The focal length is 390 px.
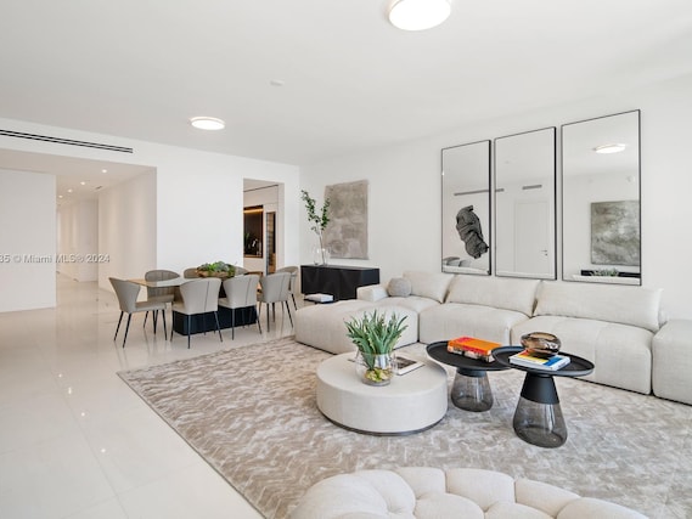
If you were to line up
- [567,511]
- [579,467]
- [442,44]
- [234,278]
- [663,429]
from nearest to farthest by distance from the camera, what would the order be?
1. [567,511]
2. [579,467]
3. [663,429]
4. [442,44]
5. [234,278]

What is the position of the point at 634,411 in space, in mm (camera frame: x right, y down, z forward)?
(2178, 1148, 2955)

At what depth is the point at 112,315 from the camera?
21.9 feet

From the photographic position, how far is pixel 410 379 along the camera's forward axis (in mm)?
2818

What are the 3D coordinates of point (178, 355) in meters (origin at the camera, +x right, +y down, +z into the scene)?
(-1.88, 1.08, 4.34)

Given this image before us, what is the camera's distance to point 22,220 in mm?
7110

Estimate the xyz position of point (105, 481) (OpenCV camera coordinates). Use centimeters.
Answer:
(-131, 121, 211)

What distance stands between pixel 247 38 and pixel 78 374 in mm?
3465

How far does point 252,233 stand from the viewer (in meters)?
10.2

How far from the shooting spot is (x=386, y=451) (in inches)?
93.7

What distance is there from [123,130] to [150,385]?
161 inches

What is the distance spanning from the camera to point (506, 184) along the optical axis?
17.3 feet

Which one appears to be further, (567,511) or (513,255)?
(513,255)

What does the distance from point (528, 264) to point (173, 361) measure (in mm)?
4449

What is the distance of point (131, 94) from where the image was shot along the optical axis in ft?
14.0

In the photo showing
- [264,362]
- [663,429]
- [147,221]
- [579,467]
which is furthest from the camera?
[147,221]

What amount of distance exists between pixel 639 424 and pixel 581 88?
3.42 meters

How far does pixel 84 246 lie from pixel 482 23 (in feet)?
41.0

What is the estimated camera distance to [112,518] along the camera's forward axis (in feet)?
5.99

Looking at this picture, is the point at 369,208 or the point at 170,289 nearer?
the point at 170,289

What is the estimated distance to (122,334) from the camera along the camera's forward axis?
210 inches

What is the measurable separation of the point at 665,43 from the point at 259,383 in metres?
4.55

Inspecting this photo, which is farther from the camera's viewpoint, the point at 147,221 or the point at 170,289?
the point at 147,221
